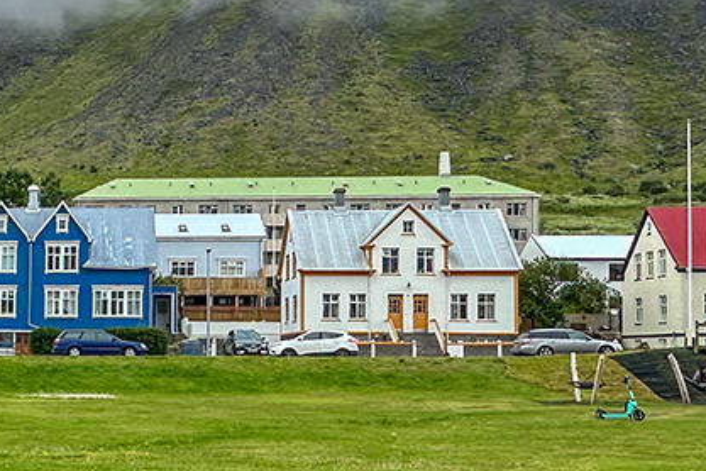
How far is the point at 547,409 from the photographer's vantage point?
41679 mm

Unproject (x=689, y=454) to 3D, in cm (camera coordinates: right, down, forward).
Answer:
(678, 443, 2640)

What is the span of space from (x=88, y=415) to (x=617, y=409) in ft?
56.9

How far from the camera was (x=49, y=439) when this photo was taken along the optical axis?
1057 inches

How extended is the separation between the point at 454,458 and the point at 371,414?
46.2 feet

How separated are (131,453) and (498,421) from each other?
1407cm

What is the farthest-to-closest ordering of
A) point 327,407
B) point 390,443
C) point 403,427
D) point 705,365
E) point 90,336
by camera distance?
point 90,336 > point 705,365 > point 327,407 > point 403,427 > point 390,443

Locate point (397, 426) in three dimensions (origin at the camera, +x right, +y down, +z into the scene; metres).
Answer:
(1.14, 5.07, 33.97)

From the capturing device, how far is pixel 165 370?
55962 mm

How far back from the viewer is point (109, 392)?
167 feet

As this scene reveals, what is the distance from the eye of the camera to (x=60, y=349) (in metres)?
69.5

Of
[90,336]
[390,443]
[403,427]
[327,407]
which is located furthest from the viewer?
[90,336]

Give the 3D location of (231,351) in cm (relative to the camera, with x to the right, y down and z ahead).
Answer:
(-707, 671, 7260)

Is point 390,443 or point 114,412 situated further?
point 114,412

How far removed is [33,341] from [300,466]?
185ft

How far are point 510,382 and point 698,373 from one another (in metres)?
7.80

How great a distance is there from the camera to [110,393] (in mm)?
49674

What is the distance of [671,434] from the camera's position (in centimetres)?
3160

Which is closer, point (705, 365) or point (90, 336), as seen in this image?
point (705, 365)

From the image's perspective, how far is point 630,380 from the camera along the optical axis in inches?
2049

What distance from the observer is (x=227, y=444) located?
89.2 ft

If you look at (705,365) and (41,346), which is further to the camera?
(41,346)

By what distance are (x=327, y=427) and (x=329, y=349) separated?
1408 inches
